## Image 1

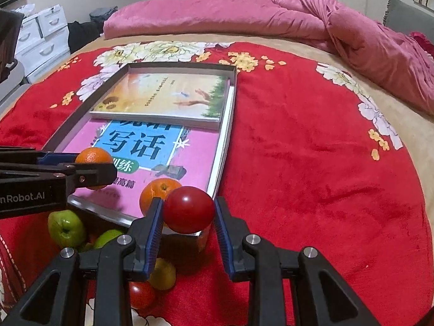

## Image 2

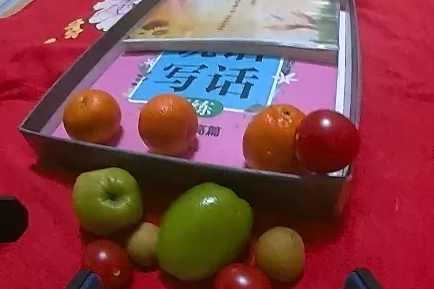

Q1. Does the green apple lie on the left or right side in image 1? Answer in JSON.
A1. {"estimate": "left"}

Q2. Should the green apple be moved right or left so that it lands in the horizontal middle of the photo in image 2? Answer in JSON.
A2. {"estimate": "right"}

